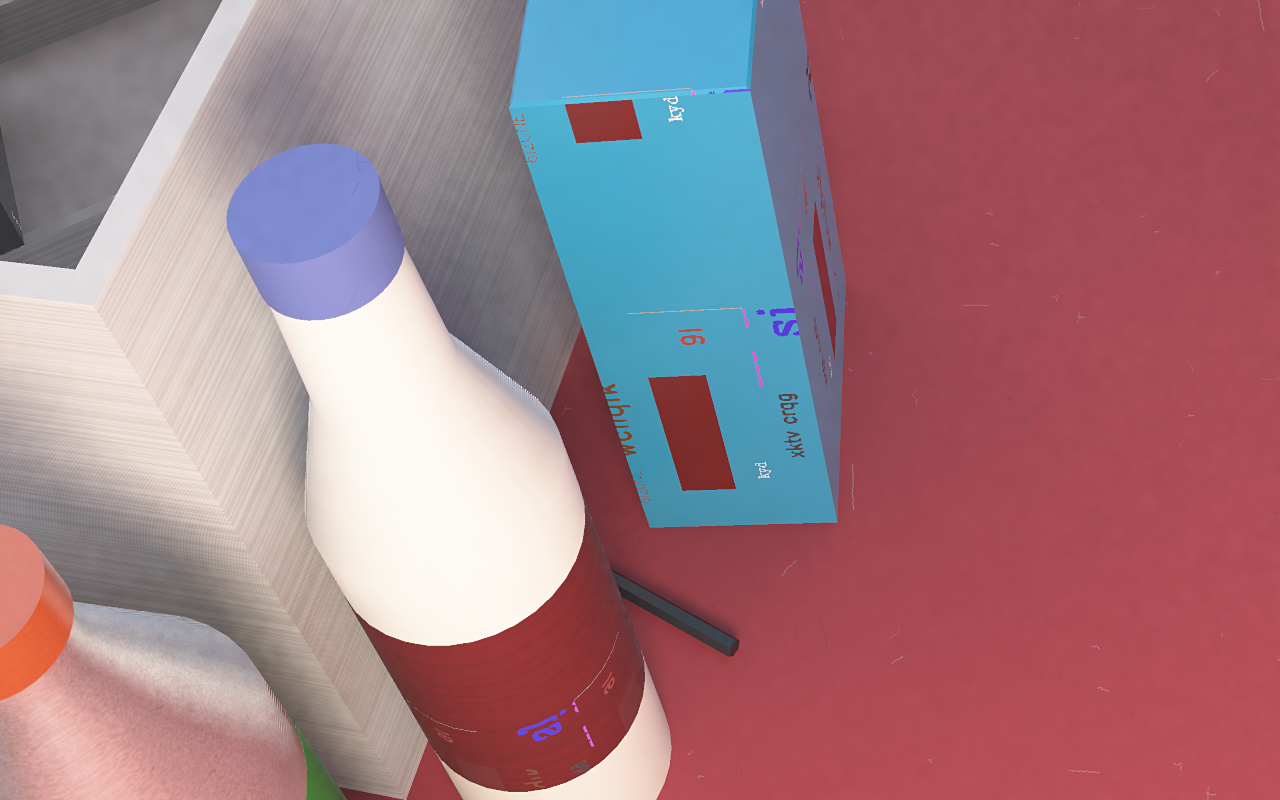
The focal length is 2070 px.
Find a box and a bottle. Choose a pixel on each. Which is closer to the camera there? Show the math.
Box: pixel (695, 244), depth ≈ 50.3 cm
Bottle: pixel (447, 505), depth ≈ 43.3 cm
Compare the depths: 43.3 < 50.3
Closer: bottle
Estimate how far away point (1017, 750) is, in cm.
54.7
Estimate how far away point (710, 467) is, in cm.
58.1
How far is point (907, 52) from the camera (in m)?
0.706
